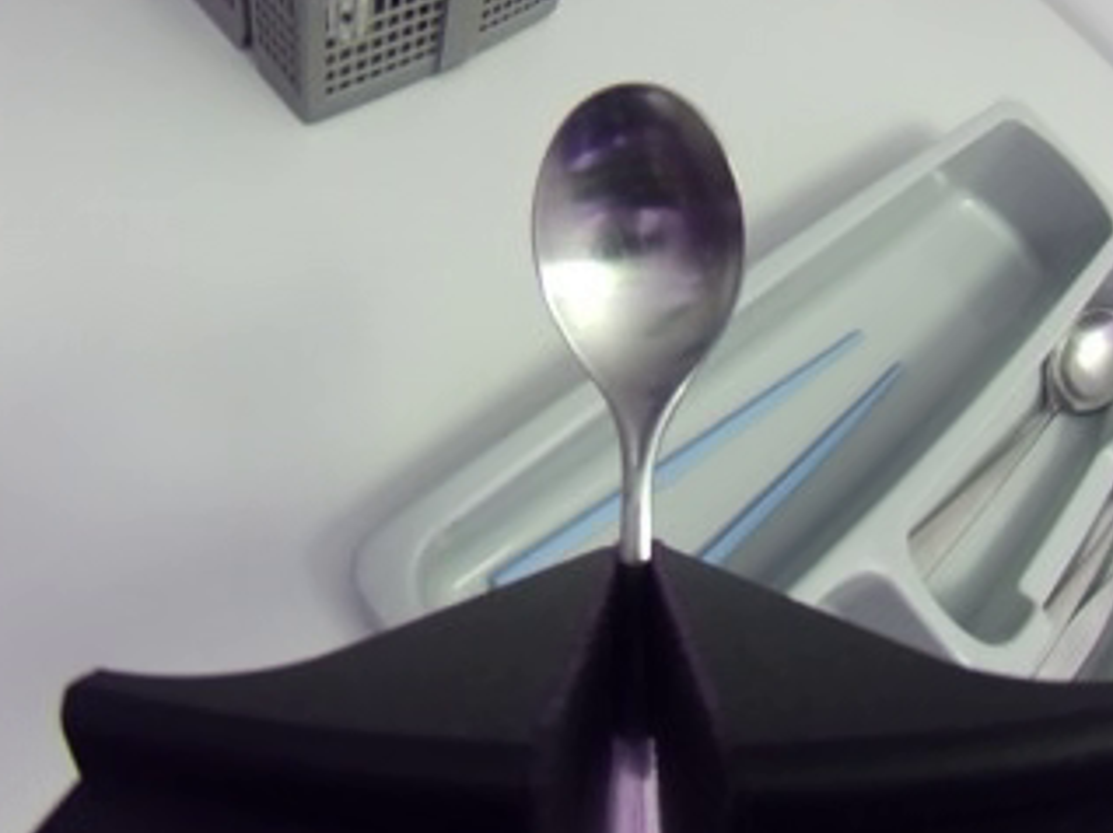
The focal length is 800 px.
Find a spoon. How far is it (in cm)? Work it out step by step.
Pixel: (642, 218)
Endpoints: (558, 323), (726, 323)
Apparent size = 726 - 558 = 168 px
True size: about 2.2 cm
Distance = focal length * true size / apparent size = 800 * 2.2 / 168 = 10.5 cm
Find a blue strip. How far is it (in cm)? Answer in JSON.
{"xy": [771, 498], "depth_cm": 27.0}
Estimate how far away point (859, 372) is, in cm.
31.2
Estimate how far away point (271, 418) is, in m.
0.239
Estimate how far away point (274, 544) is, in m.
0.220
